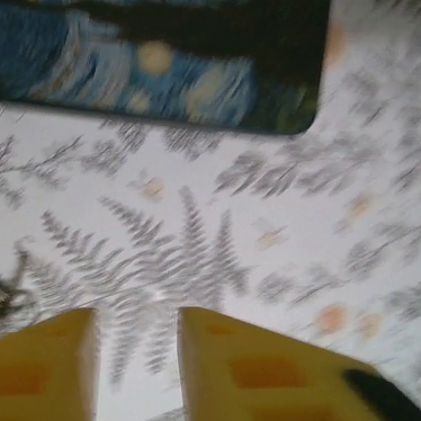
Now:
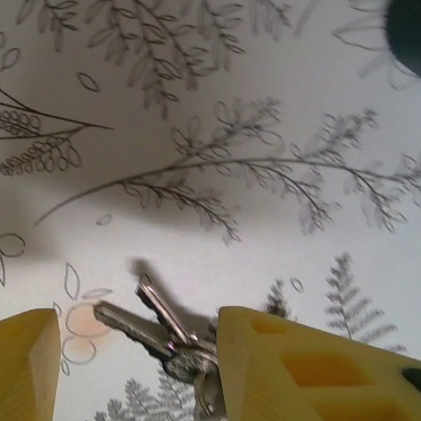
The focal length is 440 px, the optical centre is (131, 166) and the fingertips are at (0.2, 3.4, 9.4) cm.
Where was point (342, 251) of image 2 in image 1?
[43, 211]
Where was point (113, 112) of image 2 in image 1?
out of view
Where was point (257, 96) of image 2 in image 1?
out of view
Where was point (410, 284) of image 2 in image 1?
[96, 212]
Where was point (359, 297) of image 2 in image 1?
[72, 231]
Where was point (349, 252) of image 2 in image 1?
[47, 209]
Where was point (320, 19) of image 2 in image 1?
out of view
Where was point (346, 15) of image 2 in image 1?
out of view
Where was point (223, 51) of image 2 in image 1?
out of view
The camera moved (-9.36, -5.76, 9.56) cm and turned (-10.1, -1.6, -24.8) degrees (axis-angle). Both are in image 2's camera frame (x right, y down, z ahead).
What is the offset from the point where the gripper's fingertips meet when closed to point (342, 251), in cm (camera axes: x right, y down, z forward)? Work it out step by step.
In image 1: (43, 211)
Lens distortion: small
Corrected for the turn = (43, 211) rotated by (10.1, 1.6, 24.8) degrees = (61, 97)
Disparity in x = 61 - 342 = -281 px
Pixels from centre = 61 - 131 = -70 px
Depth = (focal length * move right - pixels from centre * move ahead) / disparity = (440 * (-9.36) - (-70) * 9.56) / (-281) = (-4118.4 - (-669.2)) / (-281) = -3449.2 / (-281) = 12.3 cm
Right of the camera = (x - centre x) * depth / focal length = (342 - 131) * 12.3 / 440 = 5.9 cm
Down from the camera = (y - centre y) * depth / focal length = (251 - 166) * 12.3 / 440 = 2.4 cm
From the fingertips = (right, down, depth) - fingertips = (5.9, 2.4, 12.3) - (0.2, 3.4, 9.4) = (5.7, -1.0, 2.9) cm
If I closed now, would that point be between the fingertips? no
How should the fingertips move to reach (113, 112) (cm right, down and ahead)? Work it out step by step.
In image 1: out of view, so can't triangulate
Depth ≈ 10.1 cm
Right of the camera = (x - centre x) * depth / focal length = (113 - 131) * 10.1 / 440 = -0.4 cm
Down from the camera = (y - centre y) * depth / focal length = (112 - 166) * 10.1 / 440 = -1.2 cm
From the fingertips = (right, down, depth) - fingertips = (-0.4, -1.2, 10.1) - (0.2, 3.4, 9.4) = (-0.6, -4.6, 0.7) cm
If I closed now, would that point be between the fingertips? no
